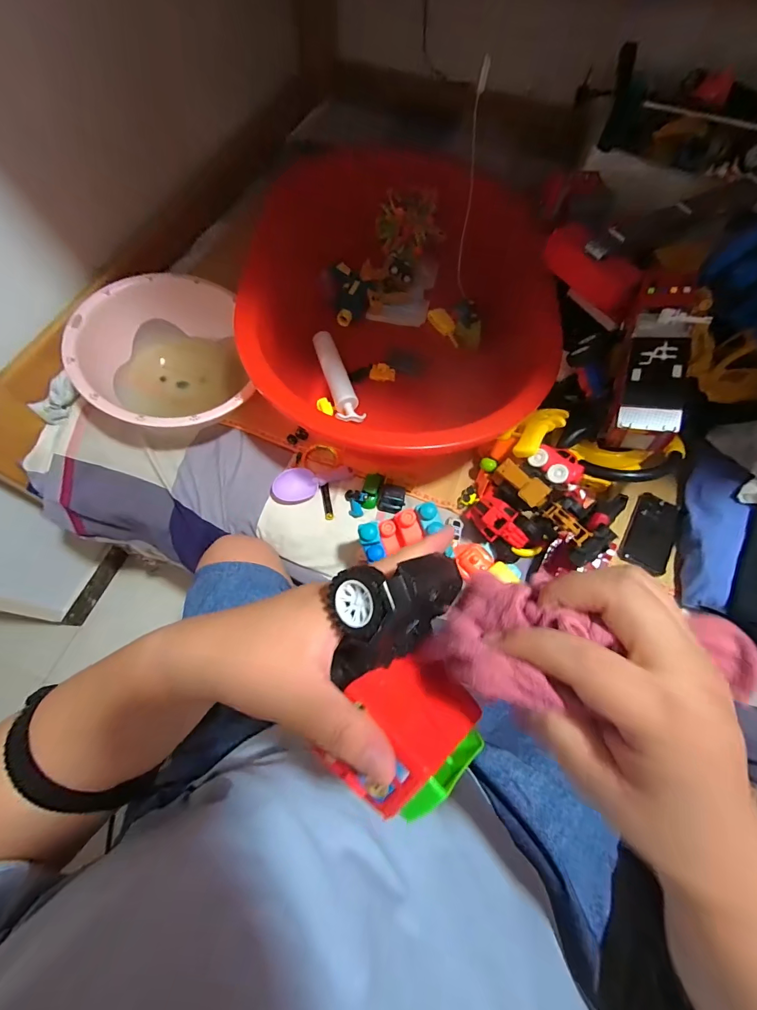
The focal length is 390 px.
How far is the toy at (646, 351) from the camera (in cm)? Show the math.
Edge pixels: (674, 275), (638, 451)
True size: about 27.6 cm
Apparent size = sqrt((674 - 638)^2 + (451 - 275)^2) = 180 px
Distance from the camera = focal length * true size / apparent size = 390 * 27.6 / 180 = 59.8 cm
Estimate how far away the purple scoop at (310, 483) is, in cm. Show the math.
Edge pixels: (274, 478), (348, 478)
True size: about 12.9 cm
Apparent size = 348 - 274 = 74 px
Distance from the camera = focal length * true size / apparent size = 390 * 12.9 / 74 = 68.0 cm
